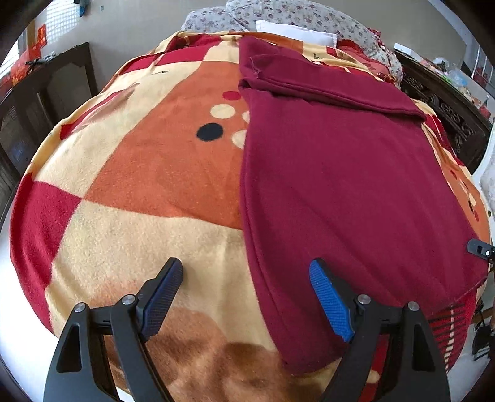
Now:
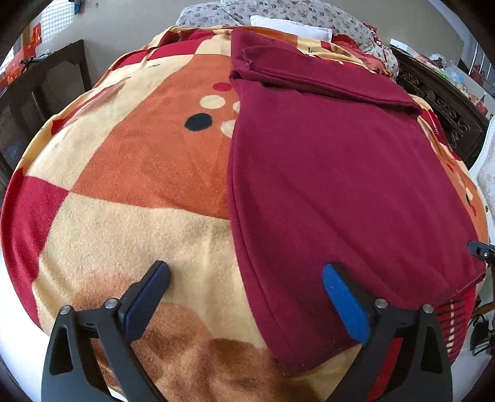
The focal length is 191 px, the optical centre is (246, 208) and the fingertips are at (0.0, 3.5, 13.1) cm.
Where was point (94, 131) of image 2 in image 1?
[105, 138]
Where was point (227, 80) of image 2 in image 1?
[236, 88]
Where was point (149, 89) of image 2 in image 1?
[159, 96]
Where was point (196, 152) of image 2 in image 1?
[209, 162]
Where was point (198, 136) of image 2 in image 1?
[210, 146]
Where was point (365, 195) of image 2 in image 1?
[369, 203]
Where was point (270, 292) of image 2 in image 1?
[278, 297]
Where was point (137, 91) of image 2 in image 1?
[147, 98]
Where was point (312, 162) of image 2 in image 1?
[319, 171]
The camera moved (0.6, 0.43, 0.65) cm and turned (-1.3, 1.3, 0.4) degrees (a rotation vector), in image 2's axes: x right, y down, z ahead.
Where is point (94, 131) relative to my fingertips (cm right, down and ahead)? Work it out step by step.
Match in image 1: (105, 138)
Lens distortion: too large to triangulate
Depth by eye ≈ 14.8 cm
Right of the camera ≈ -16.8 cm
Down from the camera ≈ -8.5 cm
Offset = (right, down, depth) − fingertips = (-16.8, -8.5, 14.8) − (0.0, 3.5, 13.1) = (-16.8, -12.0, 1.7) cm
Between the fingers? no
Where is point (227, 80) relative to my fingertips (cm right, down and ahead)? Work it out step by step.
Match in image 1: (236, 88)
Lens distortion: too large to triangulate
Depth by eye ≈ 24.1 cm
Right of the camera ≈ -2.8 cm
Down from the camera ≈ -19.4 cm
Offset = (right, down, depth) − fingertips = (-2.8, -19.4, 24.1) − (0.0, 3.5, 13.1) = (-2.8, -22.9, 11.0) cm
Between the fingers? no
